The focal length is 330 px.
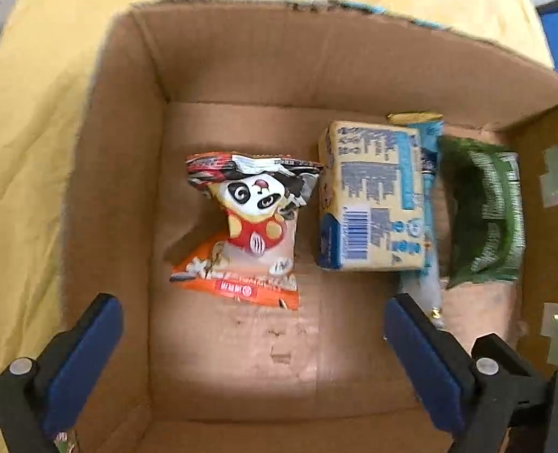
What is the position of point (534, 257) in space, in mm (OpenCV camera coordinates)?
(232, 33, 235)

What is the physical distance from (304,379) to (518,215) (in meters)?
0.194

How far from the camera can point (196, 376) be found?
21.3cm

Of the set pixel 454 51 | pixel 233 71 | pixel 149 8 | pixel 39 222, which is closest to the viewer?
pixel 149 8

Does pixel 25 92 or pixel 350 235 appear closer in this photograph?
pixel 350 235

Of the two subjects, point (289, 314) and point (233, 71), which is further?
point (289, 314)

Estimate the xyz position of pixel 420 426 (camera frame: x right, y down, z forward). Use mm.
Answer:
(104, 145, 193)

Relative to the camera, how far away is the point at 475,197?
214mm

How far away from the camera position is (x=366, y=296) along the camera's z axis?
9.17 inches

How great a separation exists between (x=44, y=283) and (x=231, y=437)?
18.1 centimetres

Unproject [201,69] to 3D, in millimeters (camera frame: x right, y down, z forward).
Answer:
(-47, -97, 187)

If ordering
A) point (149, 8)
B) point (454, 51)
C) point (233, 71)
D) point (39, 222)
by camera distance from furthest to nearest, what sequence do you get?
point (39, 222) > point (233, 71) > point (454, 51) > point (149, 8)

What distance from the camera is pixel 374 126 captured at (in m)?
0.199

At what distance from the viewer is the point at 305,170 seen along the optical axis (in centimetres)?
19.2

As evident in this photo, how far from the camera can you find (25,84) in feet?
0.725

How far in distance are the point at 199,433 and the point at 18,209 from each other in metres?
0.223

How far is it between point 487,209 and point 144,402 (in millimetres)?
272

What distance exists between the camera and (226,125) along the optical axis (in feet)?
0.767

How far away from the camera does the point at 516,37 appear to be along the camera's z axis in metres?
0.275

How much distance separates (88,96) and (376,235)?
171mm

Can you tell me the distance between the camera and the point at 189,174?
0.184 metres

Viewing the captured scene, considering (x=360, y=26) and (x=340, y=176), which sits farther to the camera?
(x=340, y=176)

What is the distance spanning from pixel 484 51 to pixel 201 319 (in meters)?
0.252
